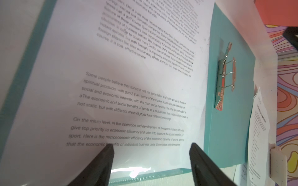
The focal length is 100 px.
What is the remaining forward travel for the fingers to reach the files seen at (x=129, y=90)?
4 cm
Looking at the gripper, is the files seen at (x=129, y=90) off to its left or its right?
left
